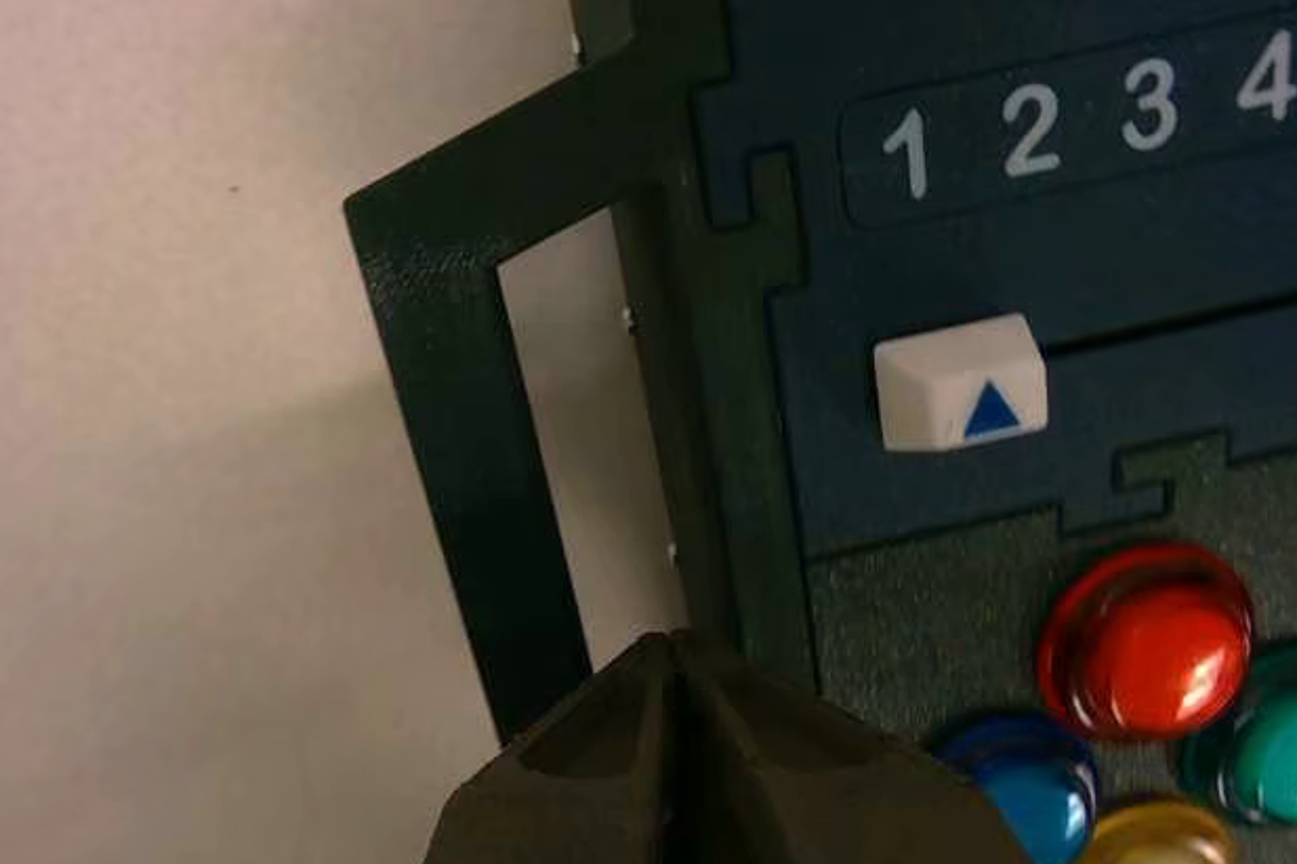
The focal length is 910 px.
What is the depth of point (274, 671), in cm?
22.2
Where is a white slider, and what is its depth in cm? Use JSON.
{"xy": [961, 385], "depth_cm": 10.7}
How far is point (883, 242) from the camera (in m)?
0.115
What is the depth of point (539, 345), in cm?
19.5
